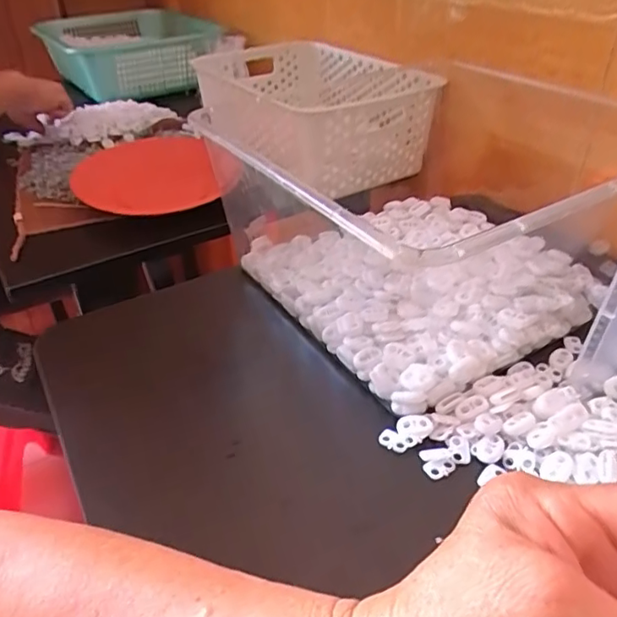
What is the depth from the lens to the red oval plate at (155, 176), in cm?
79.8
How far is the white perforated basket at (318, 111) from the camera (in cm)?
74.6
